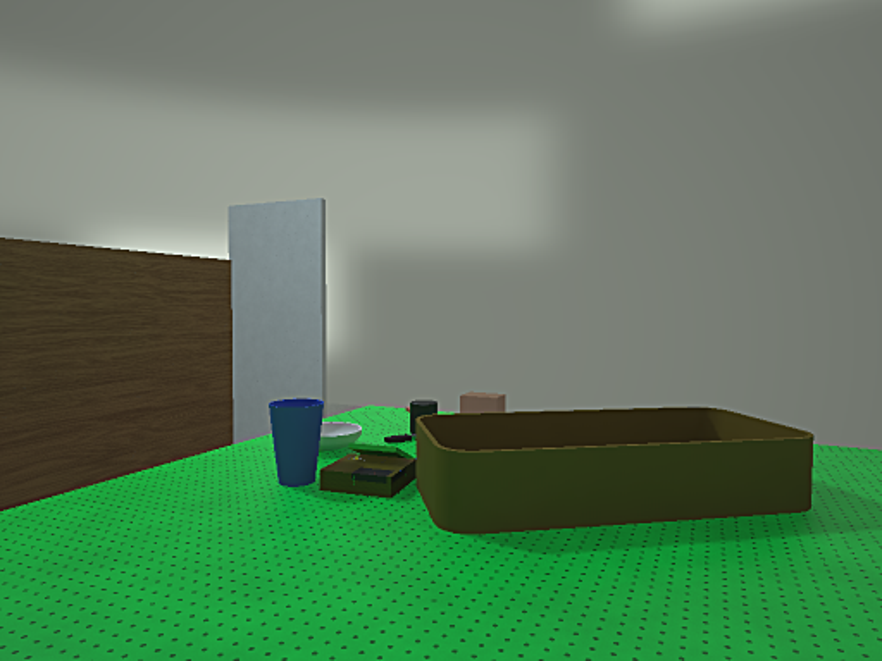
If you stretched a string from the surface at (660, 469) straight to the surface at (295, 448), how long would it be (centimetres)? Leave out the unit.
33.1
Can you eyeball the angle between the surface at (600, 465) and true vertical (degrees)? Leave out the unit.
0
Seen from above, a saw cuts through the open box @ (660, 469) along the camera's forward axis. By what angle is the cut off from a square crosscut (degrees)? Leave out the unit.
11
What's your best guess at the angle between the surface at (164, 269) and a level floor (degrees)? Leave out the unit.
90
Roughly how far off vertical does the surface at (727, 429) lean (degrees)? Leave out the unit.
0
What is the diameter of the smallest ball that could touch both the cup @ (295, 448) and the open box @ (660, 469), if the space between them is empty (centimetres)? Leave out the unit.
9.3
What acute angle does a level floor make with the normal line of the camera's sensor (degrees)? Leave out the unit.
2
